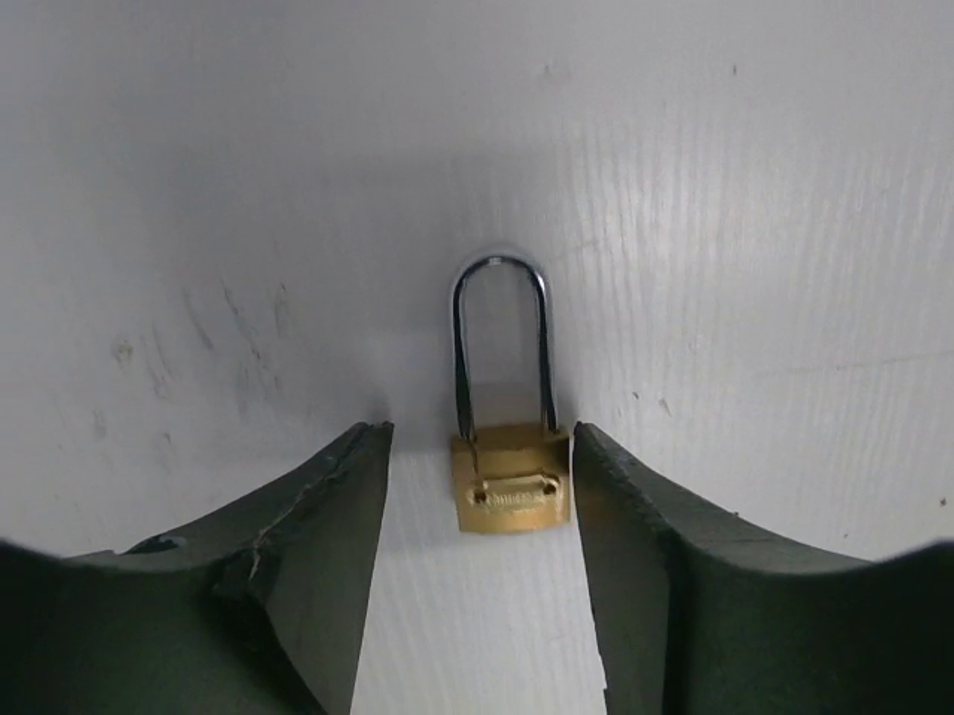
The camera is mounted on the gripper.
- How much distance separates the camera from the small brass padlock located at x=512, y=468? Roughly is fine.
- Around 15 cm.
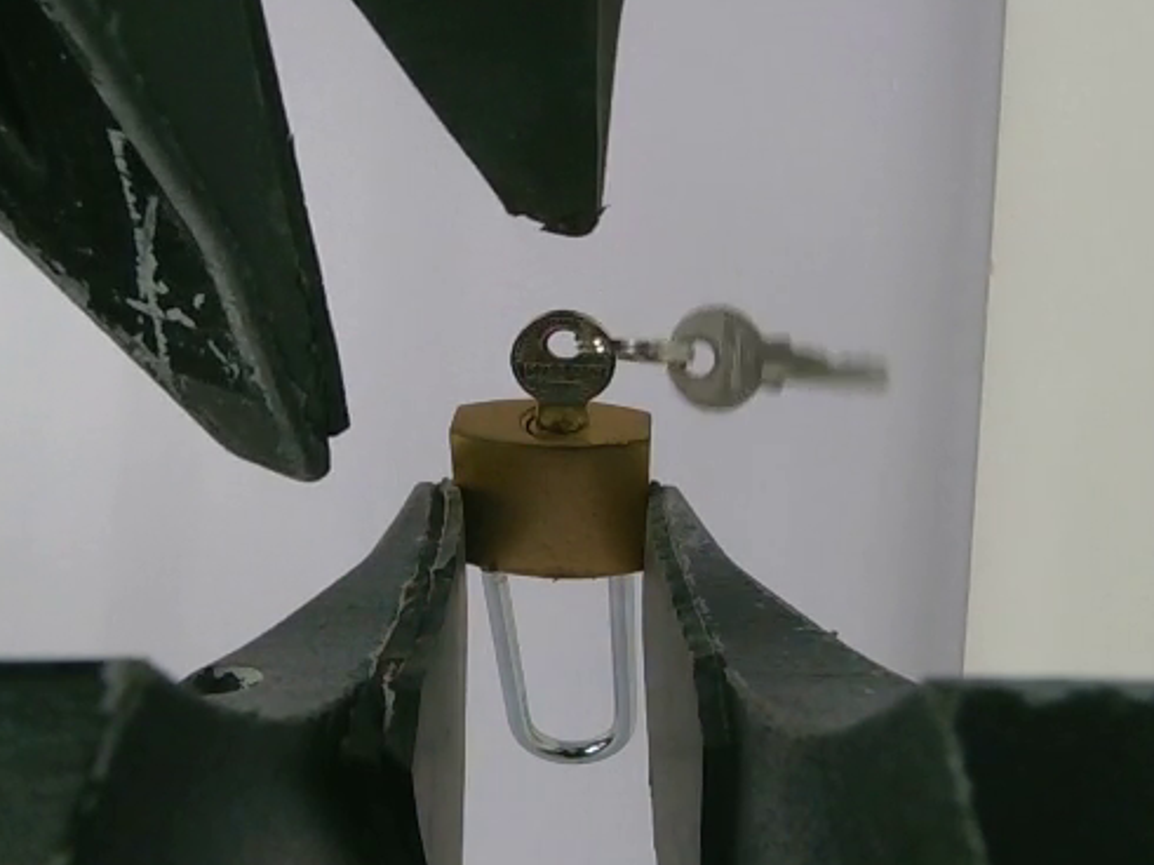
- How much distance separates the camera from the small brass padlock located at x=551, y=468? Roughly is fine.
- Around 13 cm.
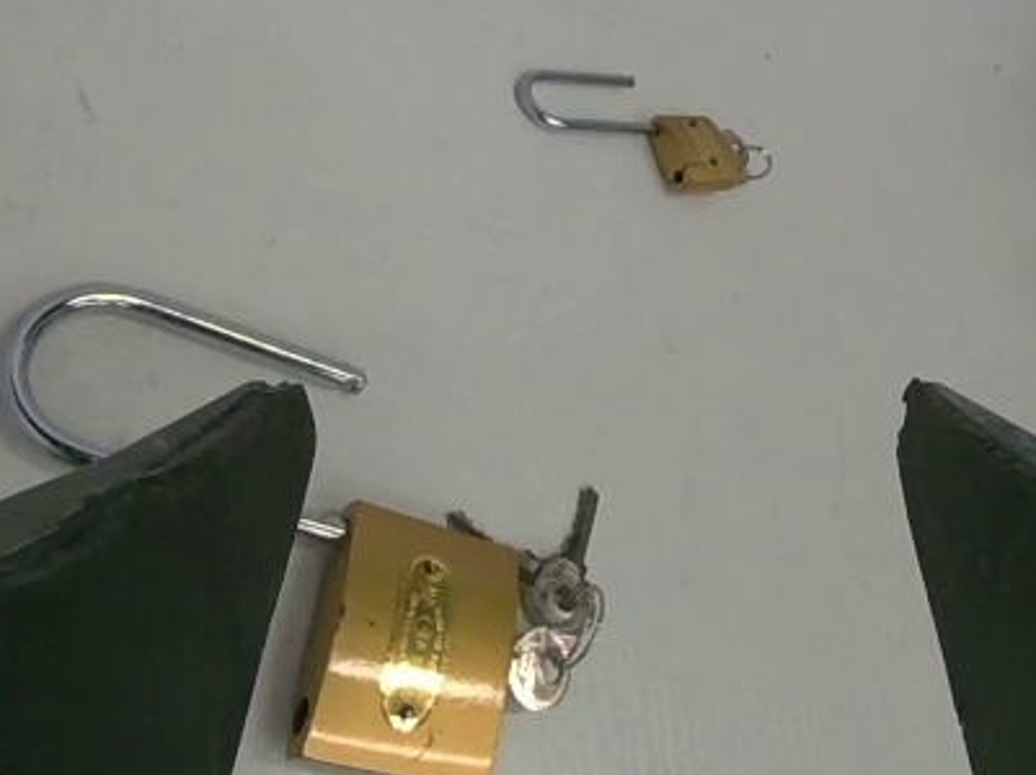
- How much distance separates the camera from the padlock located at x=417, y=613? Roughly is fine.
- Around 23 cm.
